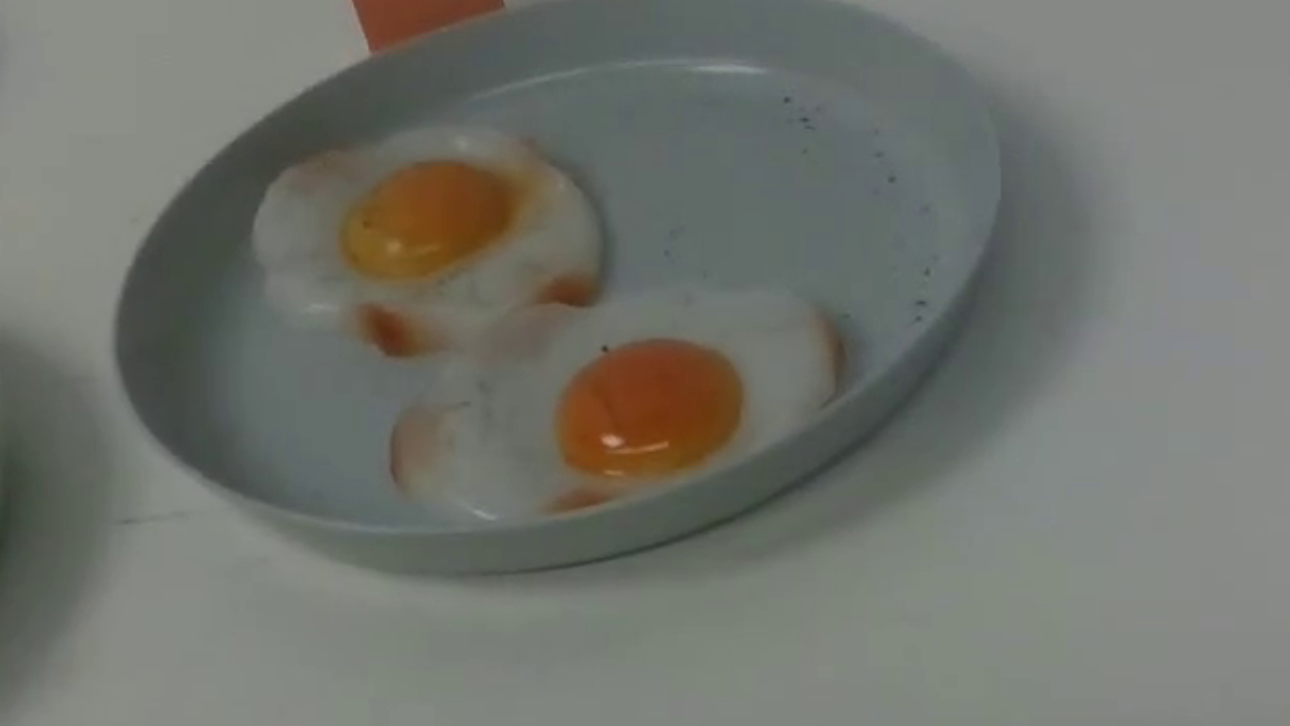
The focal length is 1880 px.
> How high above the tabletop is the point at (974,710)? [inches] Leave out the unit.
0.0
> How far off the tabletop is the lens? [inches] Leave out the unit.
9.4
